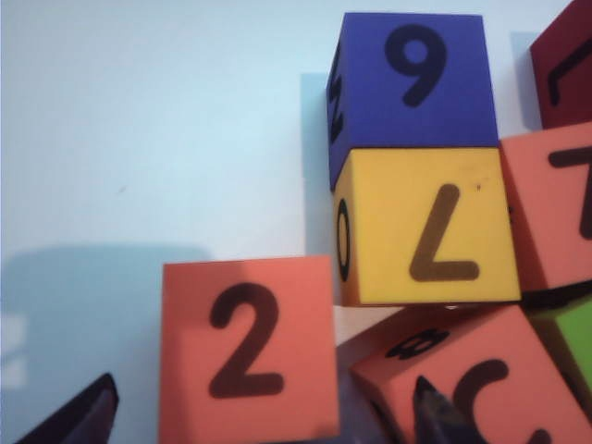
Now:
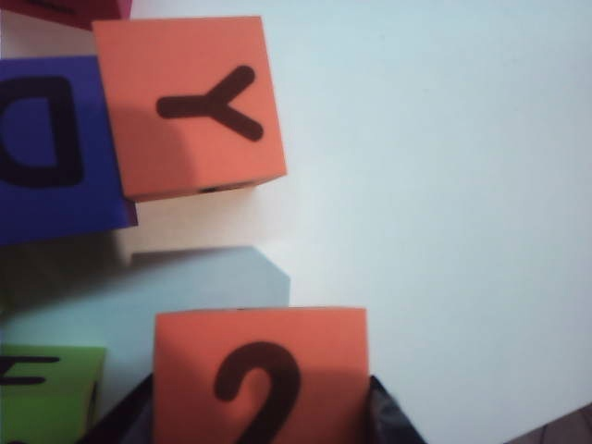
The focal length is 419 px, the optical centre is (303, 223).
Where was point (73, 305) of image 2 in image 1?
out of view
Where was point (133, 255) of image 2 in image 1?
out of view
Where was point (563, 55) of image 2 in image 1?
out of view
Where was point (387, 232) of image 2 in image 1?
out of view
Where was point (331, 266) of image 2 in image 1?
out of view
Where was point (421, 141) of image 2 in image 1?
out of view
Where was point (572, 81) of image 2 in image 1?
out of view
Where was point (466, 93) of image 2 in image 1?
out of view
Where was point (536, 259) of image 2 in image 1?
out of view
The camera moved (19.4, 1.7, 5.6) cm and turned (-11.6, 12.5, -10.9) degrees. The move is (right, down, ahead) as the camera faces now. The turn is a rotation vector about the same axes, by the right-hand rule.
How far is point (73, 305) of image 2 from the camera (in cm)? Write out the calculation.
In image 1: out of view, so can't triangulate
Depth ≈ 16.2 cm
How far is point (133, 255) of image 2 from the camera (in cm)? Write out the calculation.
In image 1: out of view, so can't triangulate
Depth ≈ 16.9 cm
